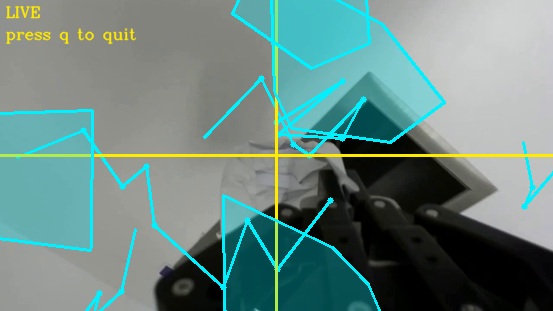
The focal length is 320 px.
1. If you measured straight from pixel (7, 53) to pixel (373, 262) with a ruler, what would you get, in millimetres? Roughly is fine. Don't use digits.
three hundred eighty-two millimetres
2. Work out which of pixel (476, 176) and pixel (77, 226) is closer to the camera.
pixel (476, 176)
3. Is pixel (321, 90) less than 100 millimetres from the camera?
no
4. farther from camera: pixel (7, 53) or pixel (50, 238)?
pixel (50, 238)
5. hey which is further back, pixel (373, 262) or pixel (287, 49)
pixel (287, 49)
